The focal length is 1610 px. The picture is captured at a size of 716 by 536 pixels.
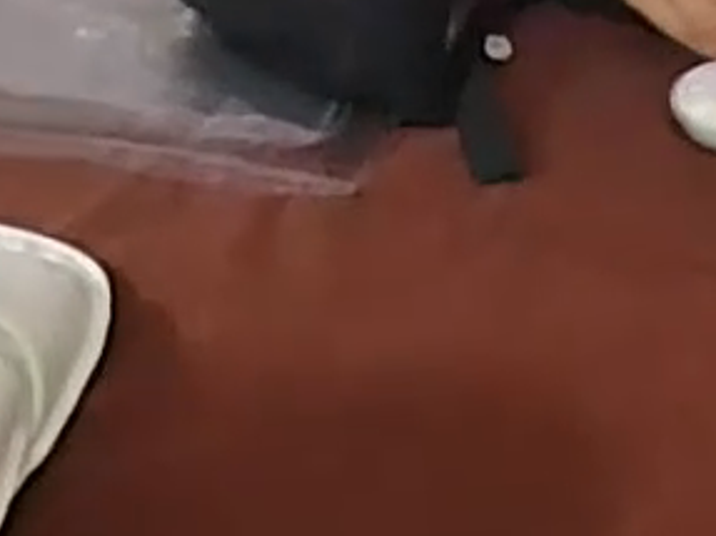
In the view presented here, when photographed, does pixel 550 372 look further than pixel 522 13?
No

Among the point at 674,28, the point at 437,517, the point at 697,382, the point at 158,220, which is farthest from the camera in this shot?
the point at 674,28

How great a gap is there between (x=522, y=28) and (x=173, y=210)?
0.917 feet

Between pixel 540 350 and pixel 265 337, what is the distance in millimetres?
108

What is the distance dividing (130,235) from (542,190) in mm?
188

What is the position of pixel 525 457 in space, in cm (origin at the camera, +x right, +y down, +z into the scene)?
(6.1, 6.8, 58.5)

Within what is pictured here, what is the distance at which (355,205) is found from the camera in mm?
712

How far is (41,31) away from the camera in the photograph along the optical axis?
830mm

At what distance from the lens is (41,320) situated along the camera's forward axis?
0.579m

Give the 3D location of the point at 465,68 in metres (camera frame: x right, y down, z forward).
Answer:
(0.056, -0.103, 0.828)

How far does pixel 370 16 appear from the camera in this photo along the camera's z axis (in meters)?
0.815

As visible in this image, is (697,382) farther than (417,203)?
No

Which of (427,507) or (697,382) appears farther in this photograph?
(697,382)

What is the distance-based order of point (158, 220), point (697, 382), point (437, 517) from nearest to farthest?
point (437, 517)
point (697, 382)
point (158, 220)

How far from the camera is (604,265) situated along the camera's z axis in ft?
2.229

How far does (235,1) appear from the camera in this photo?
0.846m

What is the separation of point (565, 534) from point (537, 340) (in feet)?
0.354

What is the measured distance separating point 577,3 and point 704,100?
191 millimetres

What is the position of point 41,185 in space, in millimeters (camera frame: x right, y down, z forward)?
(-141, -37, 718)

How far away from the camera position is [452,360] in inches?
24.57

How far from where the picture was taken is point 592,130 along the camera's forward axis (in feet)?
2.575

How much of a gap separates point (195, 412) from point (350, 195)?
0.164 m

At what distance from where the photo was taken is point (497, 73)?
843mm
